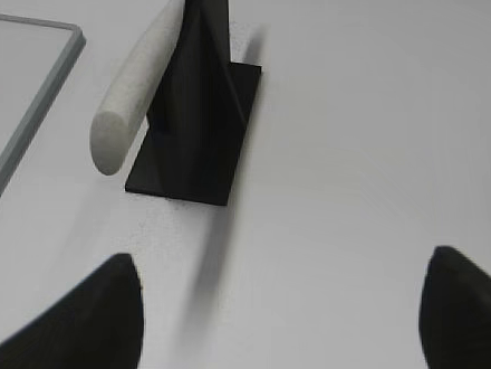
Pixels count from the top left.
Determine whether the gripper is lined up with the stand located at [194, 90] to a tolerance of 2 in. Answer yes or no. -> No
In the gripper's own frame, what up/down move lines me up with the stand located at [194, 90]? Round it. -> Down by 3 cm
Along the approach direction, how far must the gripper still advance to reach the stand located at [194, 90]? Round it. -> Roughly 28 cm
